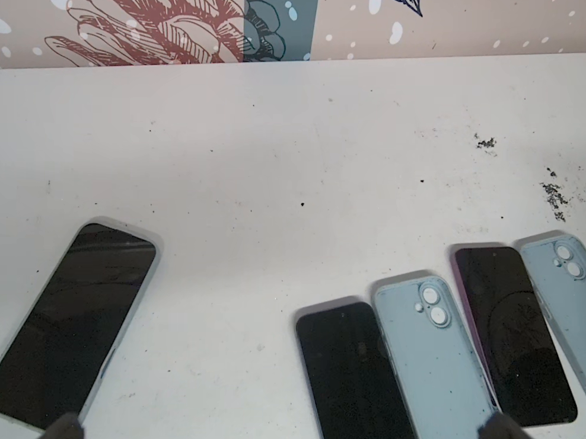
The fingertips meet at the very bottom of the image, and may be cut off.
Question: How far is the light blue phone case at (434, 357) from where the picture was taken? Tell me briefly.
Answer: Somewhere near 344 mm.

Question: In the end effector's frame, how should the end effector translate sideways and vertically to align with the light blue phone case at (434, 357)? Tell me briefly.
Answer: Go 136 mm right and 177 mm down.

